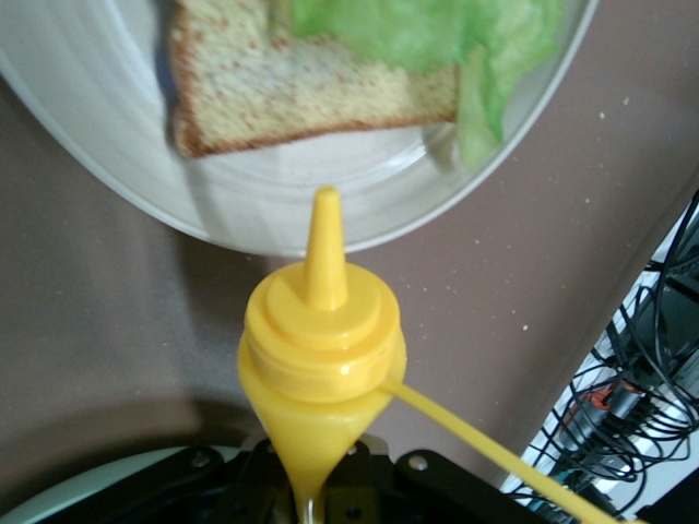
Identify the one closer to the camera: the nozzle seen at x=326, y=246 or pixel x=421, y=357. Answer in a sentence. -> The nearer one is the nozzle seen at x=326, y=246.
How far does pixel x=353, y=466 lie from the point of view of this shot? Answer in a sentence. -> The depth is 0.11 m.
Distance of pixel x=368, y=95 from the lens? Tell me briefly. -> Roughly 0.15 m from the viewpoint.
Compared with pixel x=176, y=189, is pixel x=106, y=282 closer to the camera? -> no
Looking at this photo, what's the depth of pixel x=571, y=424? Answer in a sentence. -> That's 0.57 m.
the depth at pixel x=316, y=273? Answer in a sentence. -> Its depth is about 0.10 m.
